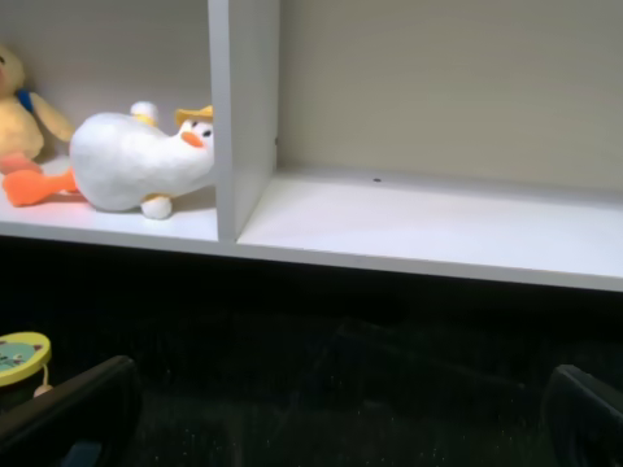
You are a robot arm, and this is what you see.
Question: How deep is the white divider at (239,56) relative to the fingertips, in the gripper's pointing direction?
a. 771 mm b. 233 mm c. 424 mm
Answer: b.

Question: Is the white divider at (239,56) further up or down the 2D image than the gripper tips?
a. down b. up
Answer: b.

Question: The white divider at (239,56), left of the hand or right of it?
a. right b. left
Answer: b.

